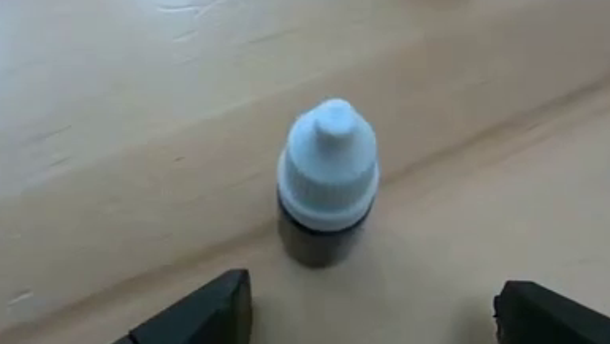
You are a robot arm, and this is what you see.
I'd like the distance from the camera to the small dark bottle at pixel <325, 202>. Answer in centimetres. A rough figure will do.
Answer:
Looks like 8 centimetres.
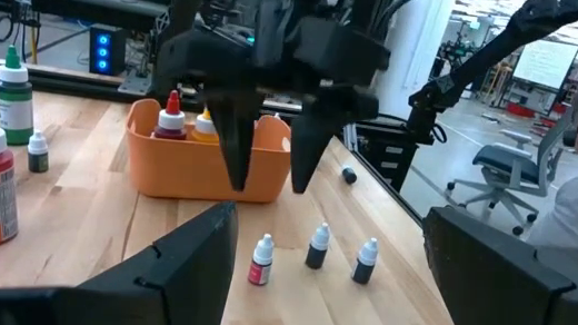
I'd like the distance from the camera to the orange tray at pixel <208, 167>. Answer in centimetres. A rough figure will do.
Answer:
Looks like 43 centimetres.
